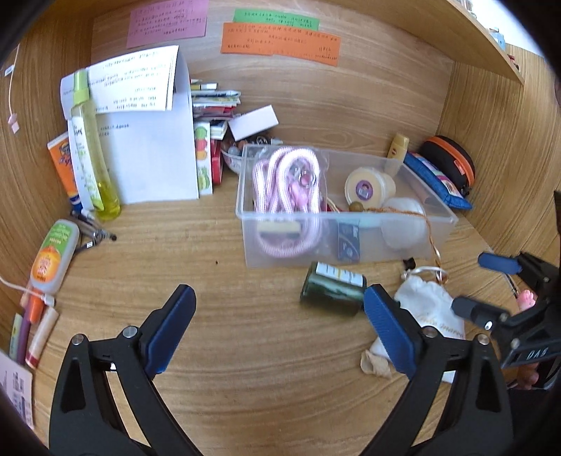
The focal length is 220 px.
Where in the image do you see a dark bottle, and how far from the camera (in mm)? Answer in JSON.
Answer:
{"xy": [331, 289], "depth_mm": 167}

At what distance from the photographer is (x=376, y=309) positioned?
0.093m

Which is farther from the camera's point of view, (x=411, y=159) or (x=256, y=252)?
(x=411, y=159)

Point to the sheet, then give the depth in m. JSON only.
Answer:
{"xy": [147, 154], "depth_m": 0.241}

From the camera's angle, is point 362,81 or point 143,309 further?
point 362,81

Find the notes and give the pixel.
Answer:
(280, 33)

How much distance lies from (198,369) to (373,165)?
0.356m

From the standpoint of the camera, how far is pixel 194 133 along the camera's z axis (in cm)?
24.6

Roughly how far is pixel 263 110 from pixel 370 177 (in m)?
0.184

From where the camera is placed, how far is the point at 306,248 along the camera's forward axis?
207 millimetres

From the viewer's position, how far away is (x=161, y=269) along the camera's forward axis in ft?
0.660

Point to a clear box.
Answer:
(350,241)

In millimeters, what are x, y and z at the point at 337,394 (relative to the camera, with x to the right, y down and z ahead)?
(45, 132, 128)

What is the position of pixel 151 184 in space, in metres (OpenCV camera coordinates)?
(-0.188, -0.062, 0.270)

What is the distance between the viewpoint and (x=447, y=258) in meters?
0.260

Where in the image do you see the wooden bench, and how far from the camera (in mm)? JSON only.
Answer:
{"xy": [217, 350], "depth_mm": 149}

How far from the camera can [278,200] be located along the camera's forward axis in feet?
0.724

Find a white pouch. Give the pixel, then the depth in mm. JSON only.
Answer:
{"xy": [427, 309], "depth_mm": 143}

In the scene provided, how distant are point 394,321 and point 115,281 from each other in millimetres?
247

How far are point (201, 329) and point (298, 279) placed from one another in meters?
0.107

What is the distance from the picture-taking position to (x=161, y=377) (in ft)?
0.394

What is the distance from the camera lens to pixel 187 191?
291 millimetres

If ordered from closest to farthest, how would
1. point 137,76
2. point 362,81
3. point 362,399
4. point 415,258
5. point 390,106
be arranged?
point 362,399 → point 137,76 → point 415,258 → point 362,81 → point 390,106
